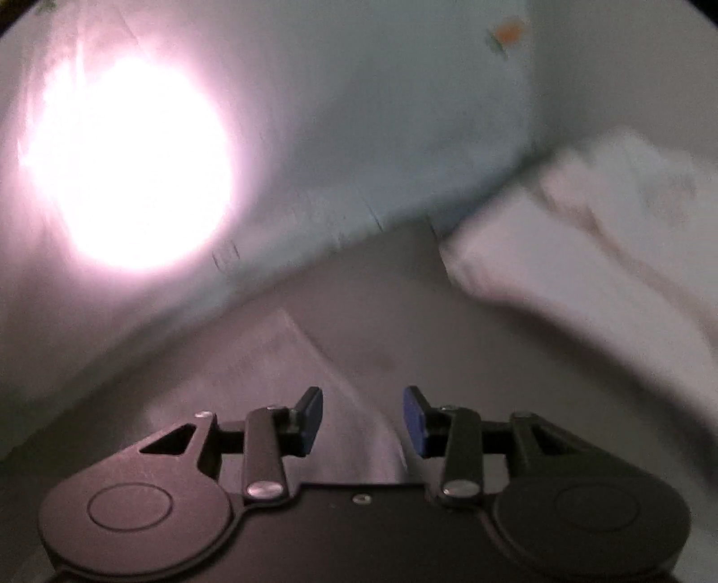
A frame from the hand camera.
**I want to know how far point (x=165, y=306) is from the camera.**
That's 338 millimeters.

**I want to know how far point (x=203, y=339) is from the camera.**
That's 320 millimeters.

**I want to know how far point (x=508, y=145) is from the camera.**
That's 405 millimeters.

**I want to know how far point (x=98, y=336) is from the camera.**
That's 305 millimeters.

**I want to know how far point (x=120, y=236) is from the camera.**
That's 265 millimeters.

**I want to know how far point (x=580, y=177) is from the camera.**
That's 211 millimeters.

